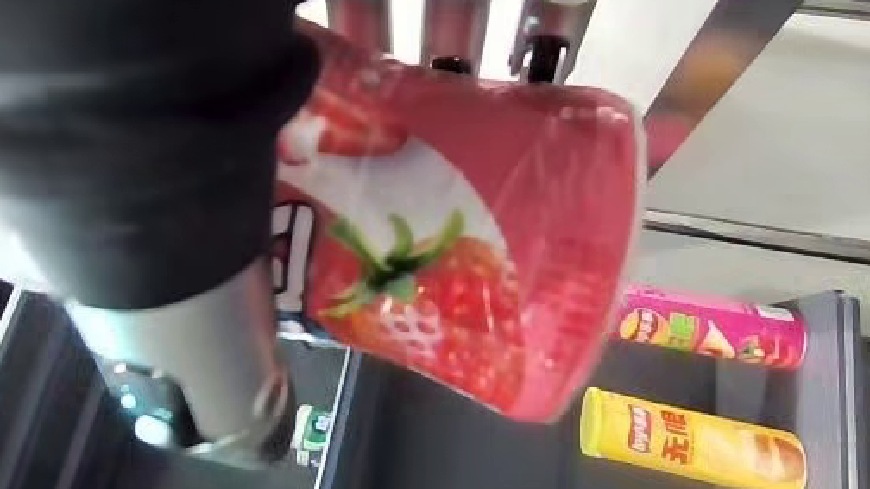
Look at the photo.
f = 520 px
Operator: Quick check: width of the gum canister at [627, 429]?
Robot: 6.8 centimetres
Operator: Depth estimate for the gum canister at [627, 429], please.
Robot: 58.7 centimetres
